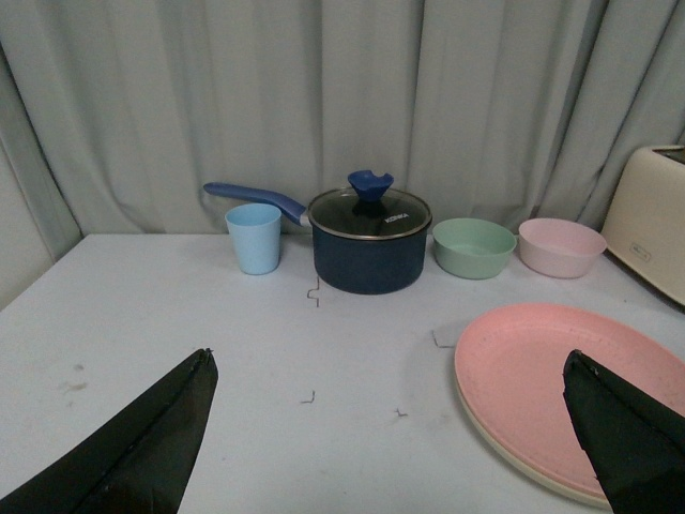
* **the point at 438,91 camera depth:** 0.560 metres
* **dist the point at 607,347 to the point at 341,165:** 0.404 metres
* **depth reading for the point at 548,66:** 0.554 metres
